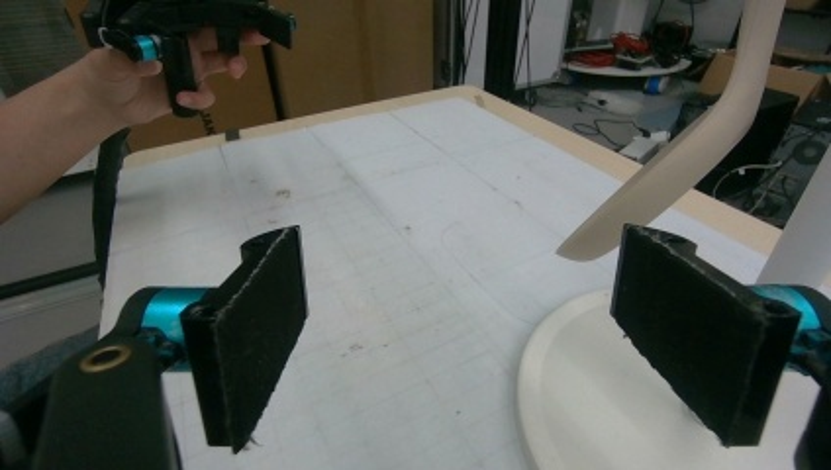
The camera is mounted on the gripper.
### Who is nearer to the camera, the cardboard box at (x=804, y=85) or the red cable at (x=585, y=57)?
the cardboard box

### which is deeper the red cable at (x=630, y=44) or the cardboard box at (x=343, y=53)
the red cable

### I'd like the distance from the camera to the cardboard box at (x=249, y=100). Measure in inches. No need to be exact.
about 72 inches

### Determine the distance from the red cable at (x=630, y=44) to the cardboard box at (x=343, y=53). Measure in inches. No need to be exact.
about 90 inches

